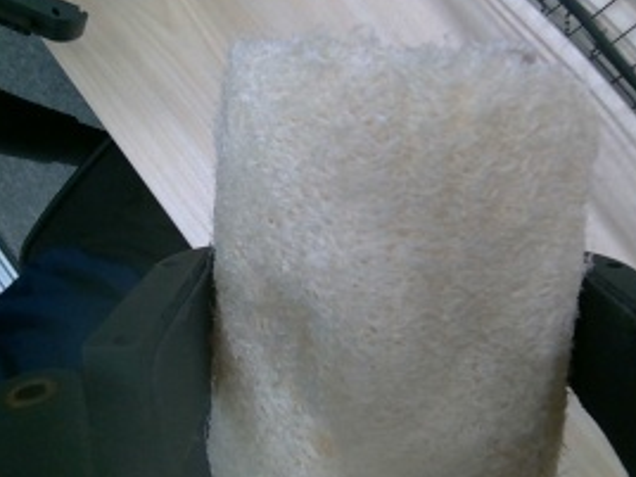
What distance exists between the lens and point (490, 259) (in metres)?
0.070

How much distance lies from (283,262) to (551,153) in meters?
0.039

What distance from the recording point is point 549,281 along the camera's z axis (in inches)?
2.88

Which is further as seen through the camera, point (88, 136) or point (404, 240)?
point (88, 136)

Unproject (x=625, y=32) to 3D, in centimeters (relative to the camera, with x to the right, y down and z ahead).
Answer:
(12.6, -8.4, 20.6)

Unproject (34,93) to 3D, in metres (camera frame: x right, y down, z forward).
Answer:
(-0.643, -0.329, 1.197)

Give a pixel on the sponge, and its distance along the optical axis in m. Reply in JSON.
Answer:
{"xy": [395, 285], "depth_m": 0.069}

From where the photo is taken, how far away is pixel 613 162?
21.2 centimetres

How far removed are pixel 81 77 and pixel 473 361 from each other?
1.004 feet

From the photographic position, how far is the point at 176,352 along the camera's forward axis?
75 mm

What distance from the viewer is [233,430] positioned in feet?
0.281

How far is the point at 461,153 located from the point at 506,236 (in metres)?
0.014

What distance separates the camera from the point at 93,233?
20.16 inches

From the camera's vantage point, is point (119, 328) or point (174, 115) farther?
point (174, 115)

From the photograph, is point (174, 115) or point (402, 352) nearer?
point (402, 352)

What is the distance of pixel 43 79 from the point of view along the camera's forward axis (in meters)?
1.179

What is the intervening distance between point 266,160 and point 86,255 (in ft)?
1.226

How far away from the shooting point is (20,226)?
127.8 centimetres
